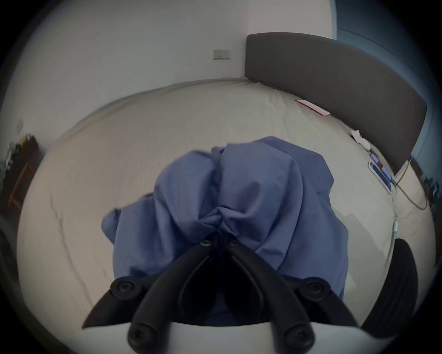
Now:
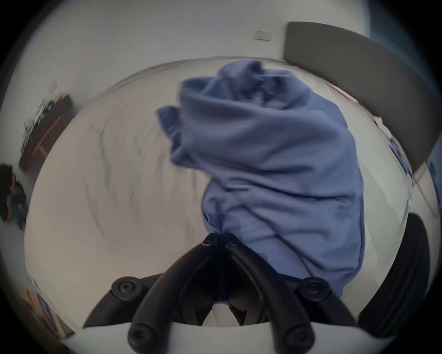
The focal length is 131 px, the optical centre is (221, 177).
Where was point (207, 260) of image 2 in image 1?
on the gripper
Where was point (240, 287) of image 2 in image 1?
on the gripper
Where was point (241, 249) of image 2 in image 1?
on the gripper
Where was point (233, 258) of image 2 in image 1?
on the gripper
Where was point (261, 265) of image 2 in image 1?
on the gripper
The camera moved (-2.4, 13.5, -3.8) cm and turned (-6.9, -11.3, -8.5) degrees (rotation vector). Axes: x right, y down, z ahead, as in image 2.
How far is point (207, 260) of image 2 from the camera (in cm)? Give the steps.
Same point in image 1: it moves with the camera, so can't triangulate
Depth ≈ 7.0 cm
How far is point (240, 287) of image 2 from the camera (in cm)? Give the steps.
Same point in image 1: it moves with the camera, so can't triangulate
Depth ≈ 6.2 cm
